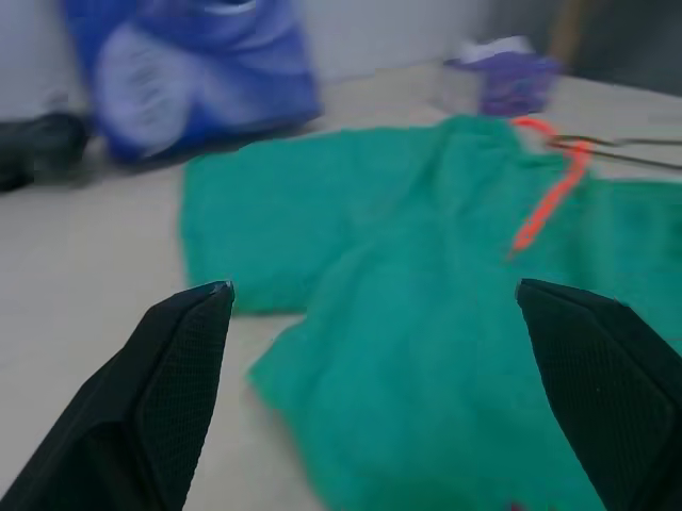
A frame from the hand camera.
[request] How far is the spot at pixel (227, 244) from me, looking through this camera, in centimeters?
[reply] 30.5 centimeters
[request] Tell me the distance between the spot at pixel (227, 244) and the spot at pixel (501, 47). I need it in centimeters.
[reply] 47.3 centimeters
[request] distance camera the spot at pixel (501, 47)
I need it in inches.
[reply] 21.6 inches
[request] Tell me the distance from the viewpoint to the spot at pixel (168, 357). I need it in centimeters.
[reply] 6.9 centimeters
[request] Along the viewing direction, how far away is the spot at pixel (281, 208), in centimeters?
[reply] 34.8 centimeters
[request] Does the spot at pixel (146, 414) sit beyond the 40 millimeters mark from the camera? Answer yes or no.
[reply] yes
